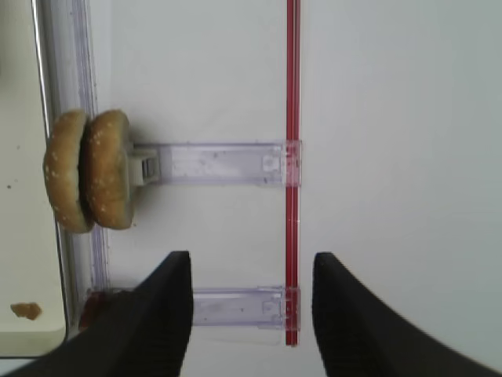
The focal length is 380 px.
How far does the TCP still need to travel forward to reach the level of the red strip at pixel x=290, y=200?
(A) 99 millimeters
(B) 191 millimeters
B
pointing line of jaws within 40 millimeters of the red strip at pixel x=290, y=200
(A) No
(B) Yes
A
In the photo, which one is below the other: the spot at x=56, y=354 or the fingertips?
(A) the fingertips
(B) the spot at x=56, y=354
B
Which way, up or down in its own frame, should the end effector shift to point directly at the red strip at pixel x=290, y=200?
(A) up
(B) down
B
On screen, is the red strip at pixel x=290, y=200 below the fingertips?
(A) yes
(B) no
B
